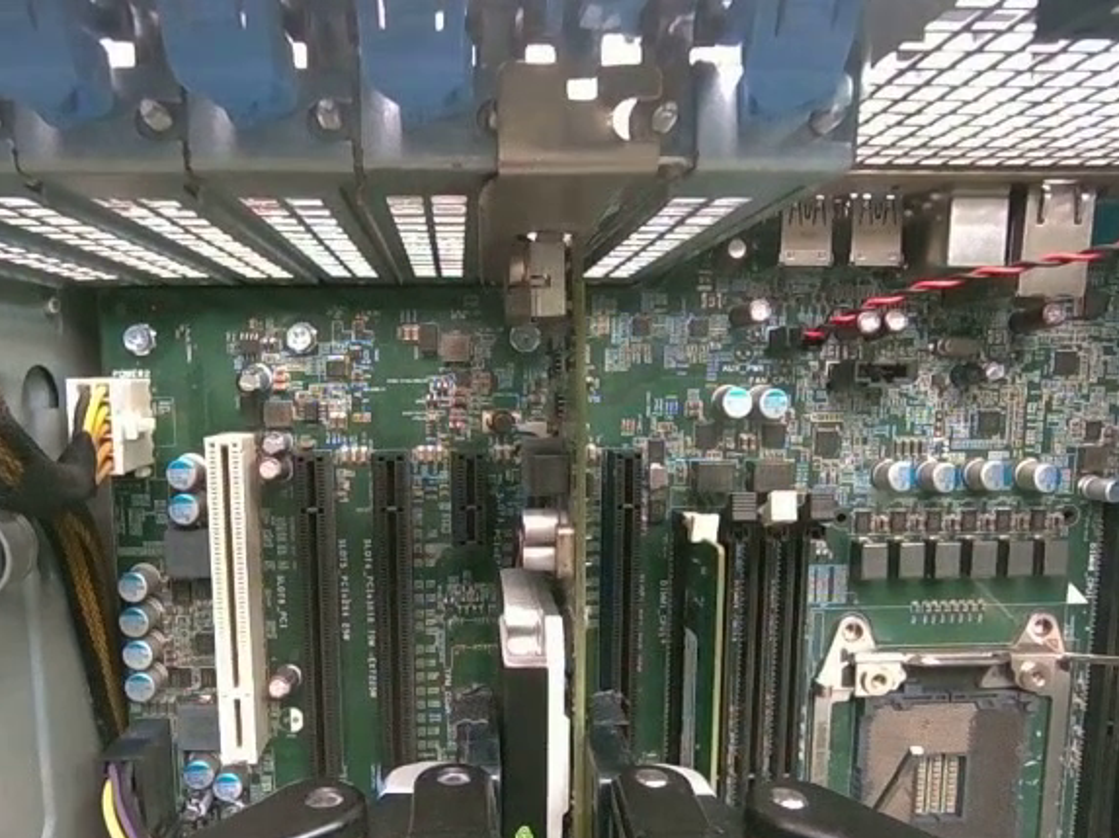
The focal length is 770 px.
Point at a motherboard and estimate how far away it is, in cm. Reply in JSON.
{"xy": [840, 536], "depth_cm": 21.4}
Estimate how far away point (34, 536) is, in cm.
16.7
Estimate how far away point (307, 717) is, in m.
0.213
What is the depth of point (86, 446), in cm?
16.3
